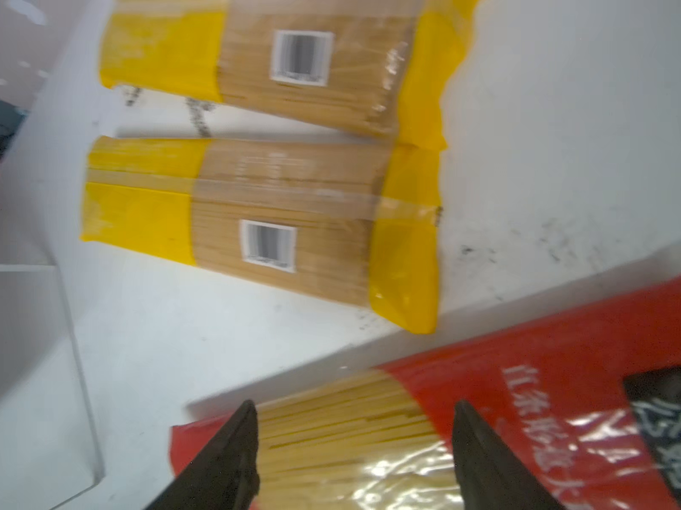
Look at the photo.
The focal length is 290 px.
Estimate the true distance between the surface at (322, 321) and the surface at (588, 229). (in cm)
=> 14.2
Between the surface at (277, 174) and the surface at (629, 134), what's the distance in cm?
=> 16.7
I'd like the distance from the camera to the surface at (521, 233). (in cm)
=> 13.2
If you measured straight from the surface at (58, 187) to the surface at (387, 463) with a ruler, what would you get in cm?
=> 41.2
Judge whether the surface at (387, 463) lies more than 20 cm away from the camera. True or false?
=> False
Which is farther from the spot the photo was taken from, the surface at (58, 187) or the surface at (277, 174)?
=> surface at (58, 187)
